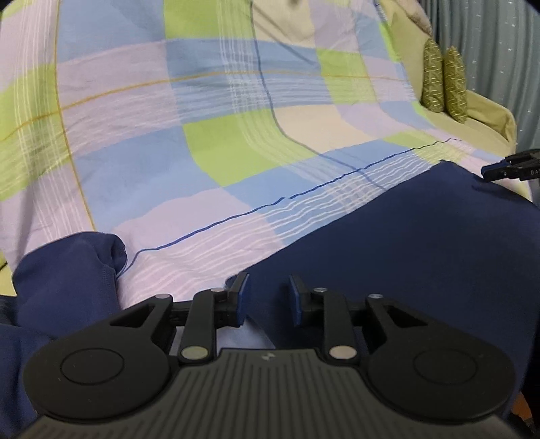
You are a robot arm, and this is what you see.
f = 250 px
Operator: What distance separates the point at (289, 98) from the camera? Use cm. Roughly is fine.
Robot: 44 cm
Operator: Distance of the point at (313, 140) from the lens? Use cm. Roughly is fine.
Robot: 43 cm
Operator: Is the point at (334, 207) further away from the camera than the point at (164, 329)? Return a boolean.
Robot: True
Operator: closest to cam between the point at (303, 357) and the point at (93, 163)?
Robot: The point at (303, 357)
Operator: How far away does the point at (128, 87) sit from the point where this was shot? Use cm. Roughly is fine.
Robot: 28 cm
Operator: how far apart the point at (334, 207) and the point at (128, 87)
Use cm. Roughly is fine.
Robot: 32 cm
Operator: distance from the point at (289, 98) to the point at (303, 357)? Use cm. Roughly is fine.
Robot: 47 cm
